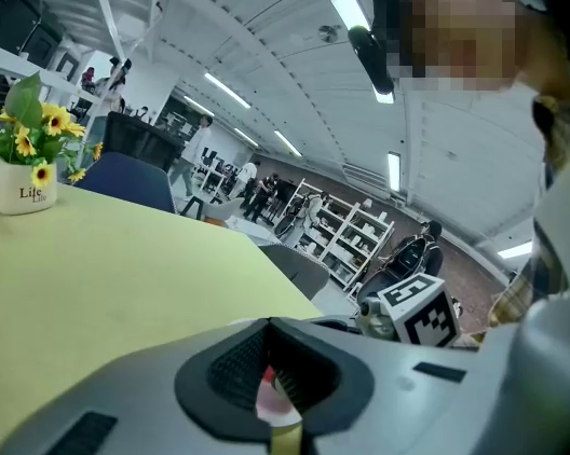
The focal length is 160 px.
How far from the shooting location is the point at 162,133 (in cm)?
69.9

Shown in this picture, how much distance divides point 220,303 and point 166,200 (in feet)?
1.92

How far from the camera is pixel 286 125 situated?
4.02 metres

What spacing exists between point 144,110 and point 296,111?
12.142 feet

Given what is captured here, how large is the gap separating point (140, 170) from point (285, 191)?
4.24 metres

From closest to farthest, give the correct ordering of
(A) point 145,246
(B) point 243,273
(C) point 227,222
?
(A) point 145,246 → (B) point 243,273 → (C) point 227,222

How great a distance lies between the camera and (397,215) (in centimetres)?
377.2

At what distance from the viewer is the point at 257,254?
0.53m

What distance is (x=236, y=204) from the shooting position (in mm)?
1444

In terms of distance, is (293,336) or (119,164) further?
(119,164)

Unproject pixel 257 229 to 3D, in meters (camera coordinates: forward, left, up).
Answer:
(2.346, 0.399, -0.022)

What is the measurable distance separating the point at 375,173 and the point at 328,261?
8.213ft

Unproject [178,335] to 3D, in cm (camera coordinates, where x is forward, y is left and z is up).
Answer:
(13.7, 11.7, -12.3)

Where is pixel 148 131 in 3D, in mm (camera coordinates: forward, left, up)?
(648, 729, 556)

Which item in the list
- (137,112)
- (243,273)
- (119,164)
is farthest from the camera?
(137,112)

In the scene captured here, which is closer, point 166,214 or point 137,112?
point 166,214

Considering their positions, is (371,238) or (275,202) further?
(275,202)

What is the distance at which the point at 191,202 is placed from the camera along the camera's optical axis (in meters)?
1.23

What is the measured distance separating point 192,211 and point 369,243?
3.85 metres

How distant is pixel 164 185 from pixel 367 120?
3079 mm

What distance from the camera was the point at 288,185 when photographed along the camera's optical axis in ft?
15.36

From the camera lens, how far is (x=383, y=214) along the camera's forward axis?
3696 mm

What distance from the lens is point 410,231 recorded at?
3.50m
